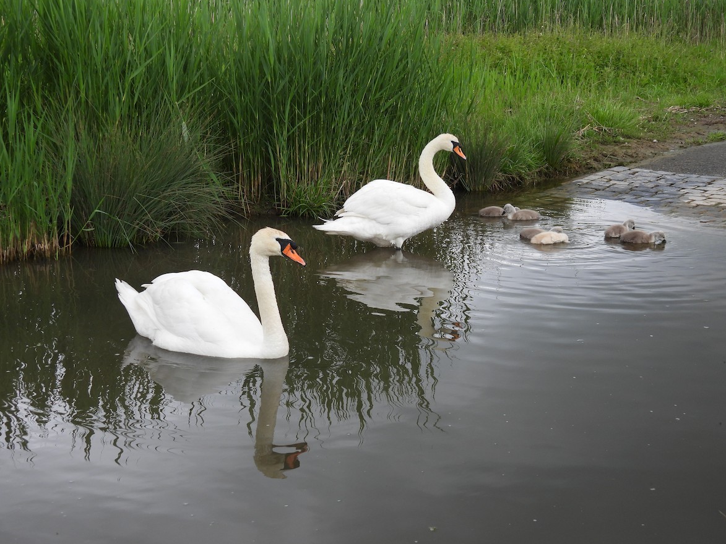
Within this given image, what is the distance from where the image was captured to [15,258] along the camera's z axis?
7.44 metres

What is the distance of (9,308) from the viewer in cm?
622

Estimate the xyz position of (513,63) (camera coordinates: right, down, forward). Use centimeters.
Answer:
(279, -387, 1492)

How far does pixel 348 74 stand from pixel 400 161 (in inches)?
59.9

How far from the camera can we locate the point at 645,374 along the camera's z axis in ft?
16.3

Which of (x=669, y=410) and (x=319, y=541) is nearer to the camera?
(x=319, y=541)

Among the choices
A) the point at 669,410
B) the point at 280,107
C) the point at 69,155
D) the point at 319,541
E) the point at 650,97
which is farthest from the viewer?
the point at 650,97

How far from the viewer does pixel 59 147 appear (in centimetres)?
759

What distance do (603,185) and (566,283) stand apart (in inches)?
192

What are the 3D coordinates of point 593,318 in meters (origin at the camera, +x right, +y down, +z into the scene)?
(1.70, 0.34, 5.92)

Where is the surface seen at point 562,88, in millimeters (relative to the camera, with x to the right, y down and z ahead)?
(3546, -3255, 14280)

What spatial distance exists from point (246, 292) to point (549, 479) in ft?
12.1

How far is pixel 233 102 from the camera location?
8943 mm

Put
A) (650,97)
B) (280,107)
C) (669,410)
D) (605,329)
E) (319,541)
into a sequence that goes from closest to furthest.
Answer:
1. (319,541)
2. (669,410)
3. (605,329)
4. (280,107)
5. (650,97)

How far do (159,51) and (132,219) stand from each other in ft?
5.51

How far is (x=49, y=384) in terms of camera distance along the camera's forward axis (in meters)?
4.87

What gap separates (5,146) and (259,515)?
4962 millimetres

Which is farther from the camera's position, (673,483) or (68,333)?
(68,333)

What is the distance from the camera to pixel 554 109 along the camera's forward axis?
41.7ft

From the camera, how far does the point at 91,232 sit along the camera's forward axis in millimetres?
8073

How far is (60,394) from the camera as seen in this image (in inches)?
186

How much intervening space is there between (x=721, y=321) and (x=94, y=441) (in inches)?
170

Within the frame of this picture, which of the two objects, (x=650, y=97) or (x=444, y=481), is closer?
(x=444, y=481)
